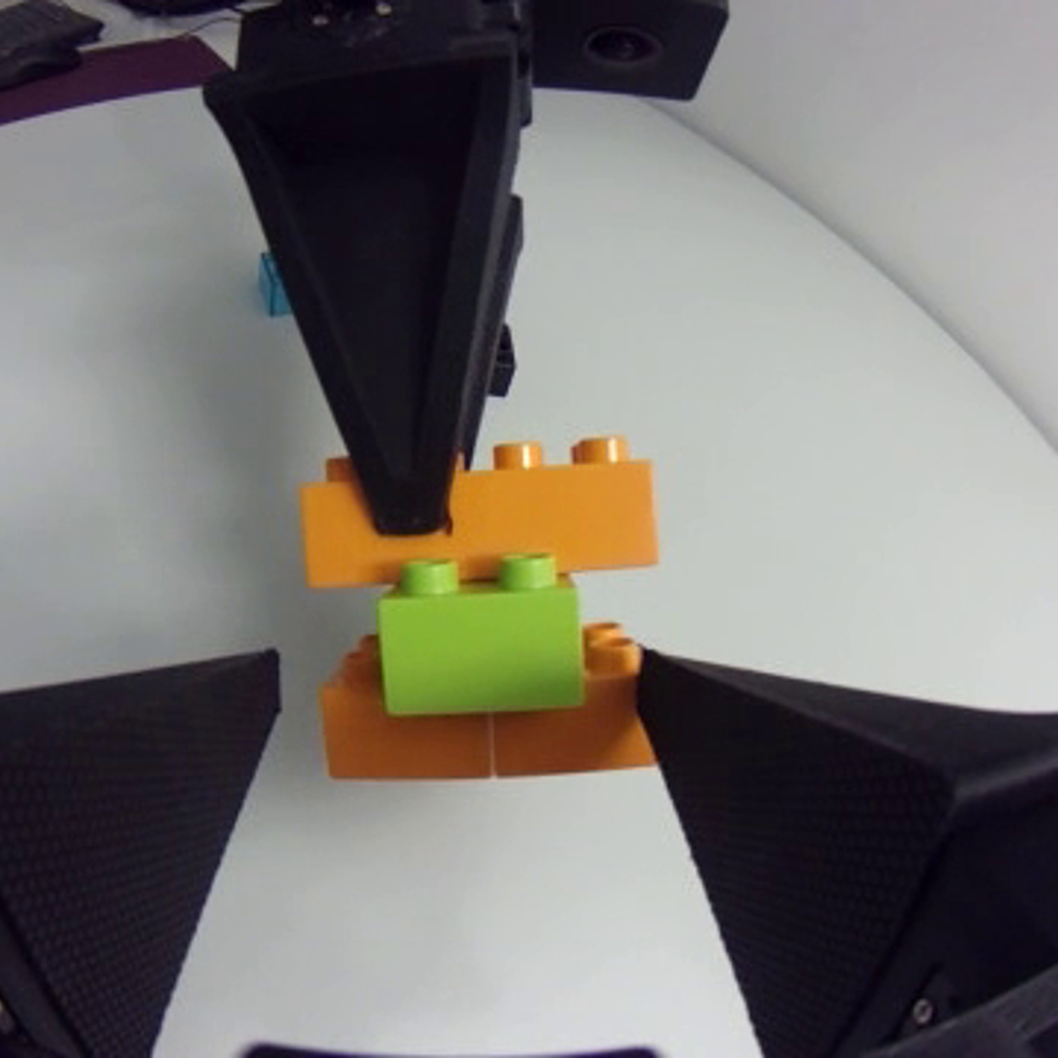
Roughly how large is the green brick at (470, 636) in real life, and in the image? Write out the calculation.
Real size ~ 3.3 cm
Edges: (377, 642), (582, 629)
Size in pixels = sqrt((582 - 377)**2 + (642 - 629)**2) = 205 px
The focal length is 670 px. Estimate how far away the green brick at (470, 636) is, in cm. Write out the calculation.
Depth = focal length * real size / size in pixels = 670 * 3.3 / 205 = 10.8 cm
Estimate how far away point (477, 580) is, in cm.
11.5
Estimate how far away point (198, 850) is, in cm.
8.3
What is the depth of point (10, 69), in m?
0.474
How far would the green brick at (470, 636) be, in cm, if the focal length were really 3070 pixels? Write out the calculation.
Depth = focal length * real size / size in pixels = 3070 * 3.3 / 205 = 49.4 cm
